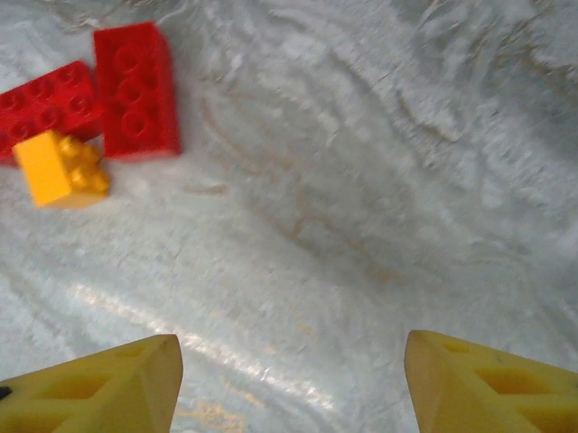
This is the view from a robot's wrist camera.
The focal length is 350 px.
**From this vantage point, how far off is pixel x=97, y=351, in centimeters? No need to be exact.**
19 cm.

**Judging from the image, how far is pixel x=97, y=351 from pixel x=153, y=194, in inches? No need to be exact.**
4 in.

